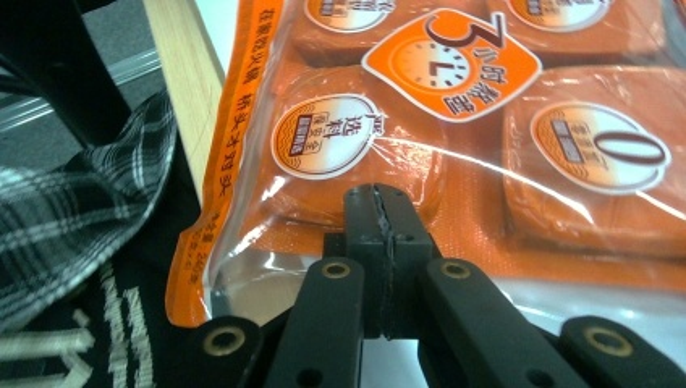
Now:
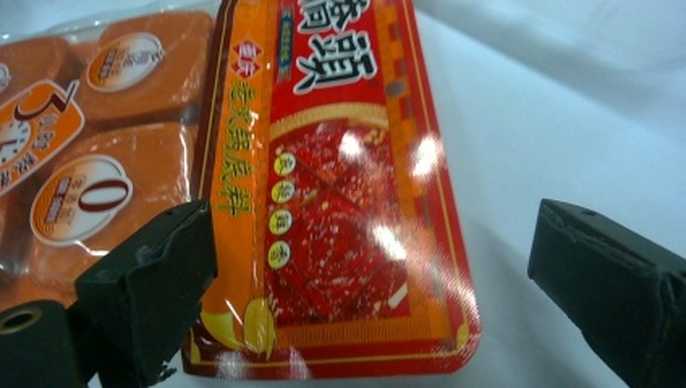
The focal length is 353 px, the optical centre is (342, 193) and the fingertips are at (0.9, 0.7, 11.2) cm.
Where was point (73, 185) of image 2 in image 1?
[575, 129]
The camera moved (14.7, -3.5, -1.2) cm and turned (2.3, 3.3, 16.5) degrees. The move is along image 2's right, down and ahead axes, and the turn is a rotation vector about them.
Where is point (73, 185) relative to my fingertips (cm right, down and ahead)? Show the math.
Same point in image 1: (575, 129)
Lens distortion: small
Without the rotation = (575, 129) rotated by (-2.3, -3.3, -16.5) degrees = (521, 87)
Shift in x = 521 − 73 = 448 px
Pixels from centre = 521 − 342 = 179 px
Depth = (focal length × move right − pixels from centre × move ahead) ÷ shift = (353 × 14.7 − 179 × (-1.2)) ÷ 448 = (5189.1 − (-214.8)) ÷ 448 = 5403.9 ÷ 448 = 12.1 cm
Right of the camera = (x − centre x) × depth ÷ focal length = (73 − 342) × 12.1 ÷ 353 = -9.2 cm
Down from the camera = (y − centre y) × depth ÷ focal length = (185 − 193) × 12.1 ÷ 353 = -0.3 cm
From the fingertips = (right, down, depth) − fingertips = (-9.2, -0.3, 12.1) − (0.9, 0.7, 11.2) = (-10.1, -1.0, 0.9) cm
Between the fingers? no
